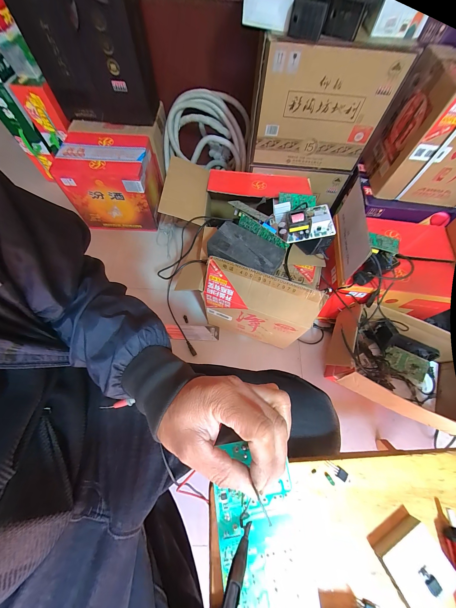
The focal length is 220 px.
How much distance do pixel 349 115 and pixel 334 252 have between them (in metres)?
0.400

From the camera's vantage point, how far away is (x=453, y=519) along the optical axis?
21.8 cm

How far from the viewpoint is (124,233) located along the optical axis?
1.027 metres

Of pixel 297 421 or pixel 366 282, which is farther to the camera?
pixel 366 282

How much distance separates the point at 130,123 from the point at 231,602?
4.158 feet

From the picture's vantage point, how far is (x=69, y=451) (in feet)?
0.951

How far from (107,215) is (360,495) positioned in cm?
116.0

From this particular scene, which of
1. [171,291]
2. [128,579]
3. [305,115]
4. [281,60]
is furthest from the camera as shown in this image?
[171,291]

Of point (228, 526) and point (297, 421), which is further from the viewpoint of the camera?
point (297, 421)

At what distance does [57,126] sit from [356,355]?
1433 millimetres

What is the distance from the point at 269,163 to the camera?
0.819 meters

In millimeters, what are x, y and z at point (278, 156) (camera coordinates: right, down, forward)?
(182, -527, 790)

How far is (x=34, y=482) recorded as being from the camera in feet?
0.807

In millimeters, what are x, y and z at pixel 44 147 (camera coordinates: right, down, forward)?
(-788, -672, 949)

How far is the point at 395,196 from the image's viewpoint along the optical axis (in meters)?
0.724

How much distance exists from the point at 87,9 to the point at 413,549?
1248 millimetres

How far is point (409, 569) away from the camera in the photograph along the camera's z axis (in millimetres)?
199

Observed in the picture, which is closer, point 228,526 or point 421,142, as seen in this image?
point 228,526

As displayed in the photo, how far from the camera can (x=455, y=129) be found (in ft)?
1.781

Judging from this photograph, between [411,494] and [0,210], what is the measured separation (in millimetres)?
467

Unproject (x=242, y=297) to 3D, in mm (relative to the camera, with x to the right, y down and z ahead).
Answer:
(38, -17, 600)

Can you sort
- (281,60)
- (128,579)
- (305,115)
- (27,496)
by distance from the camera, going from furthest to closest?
(305,115)
(281,60)
(128,579)
(27,496)

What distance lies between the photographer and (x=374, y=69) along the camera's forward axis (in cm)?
57.8
